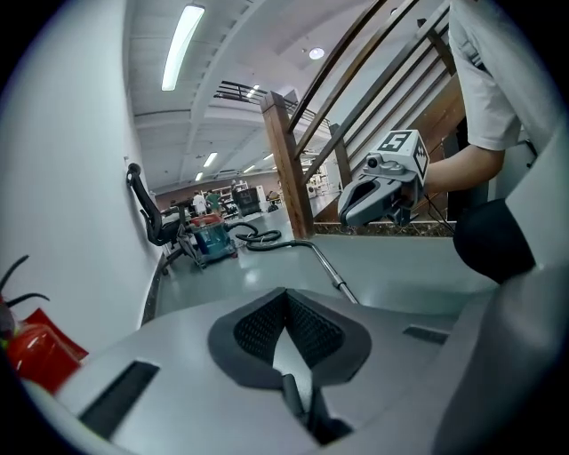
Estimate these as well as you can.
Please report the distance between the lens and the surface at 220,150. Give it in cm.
Around 428.5 centimetres.
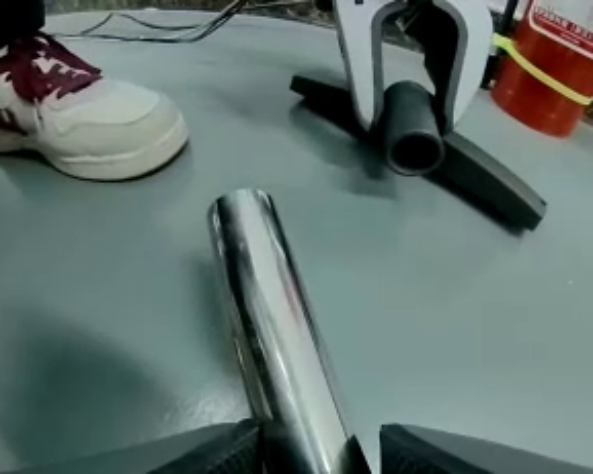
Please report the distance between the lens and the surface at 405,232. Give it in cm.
Around 22.3 centimetres.
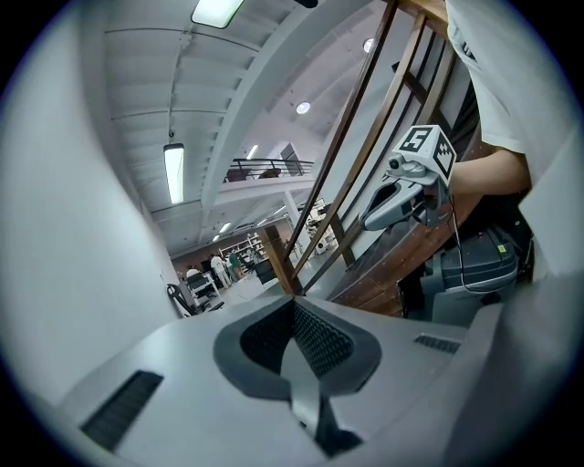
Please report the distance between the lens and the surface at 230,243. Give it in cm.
Around 611.9 centimetres.
